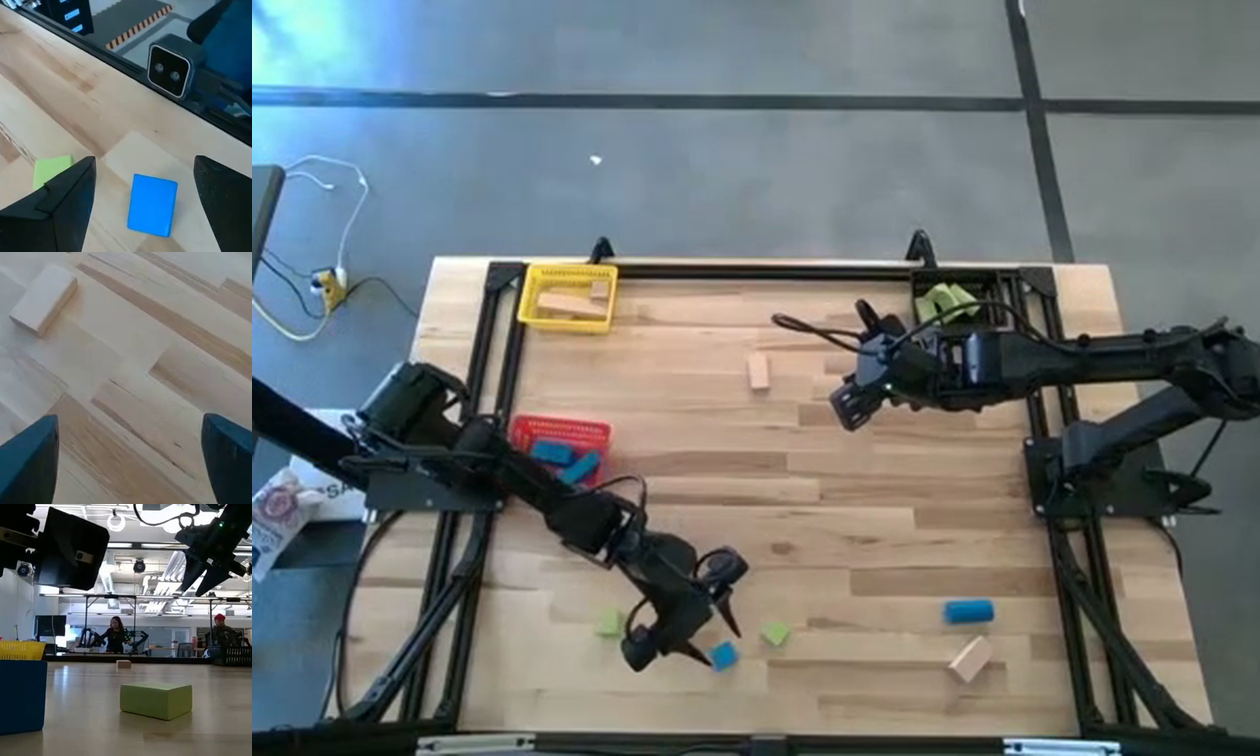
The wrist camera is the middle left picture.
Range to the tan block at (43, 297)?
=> 29.7 cm.
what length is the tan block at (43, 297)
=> 6.2 cm.
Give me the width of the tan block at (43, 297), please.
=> 3.5 cm.
